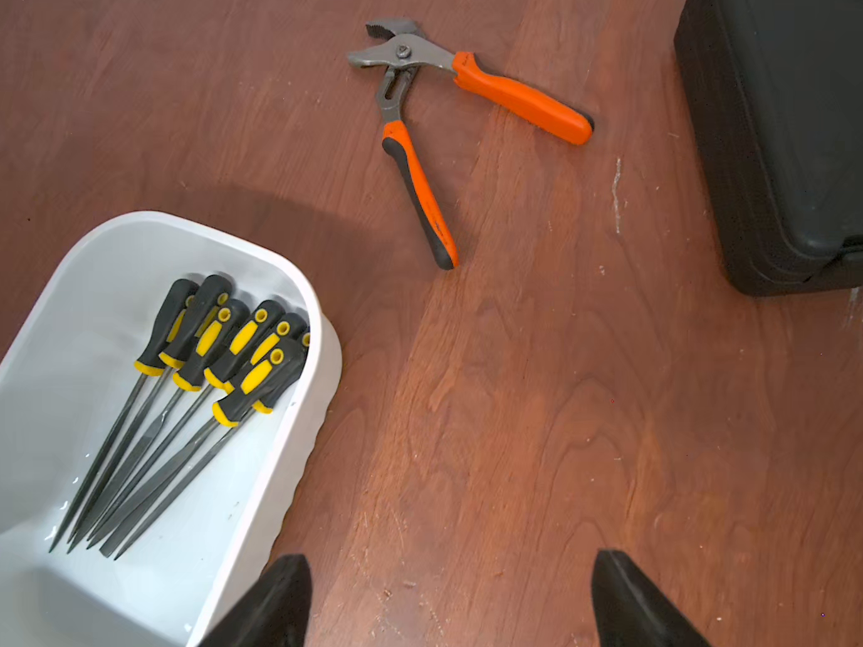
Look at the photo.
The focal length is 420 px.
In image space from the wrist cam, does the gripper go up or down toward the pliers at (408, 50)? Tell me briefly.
Up, as the camera sees it.
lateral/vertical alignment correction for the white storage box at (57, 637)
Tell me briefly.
Shift 0.23 metres left and 0.16 metres down.
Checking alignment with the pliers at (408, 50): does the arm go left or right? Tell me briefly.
Easy: left.
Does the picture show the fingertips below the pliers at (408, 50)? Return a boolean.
True.
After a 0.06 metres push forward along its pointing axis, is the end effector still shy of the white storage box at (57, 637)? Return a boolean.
true
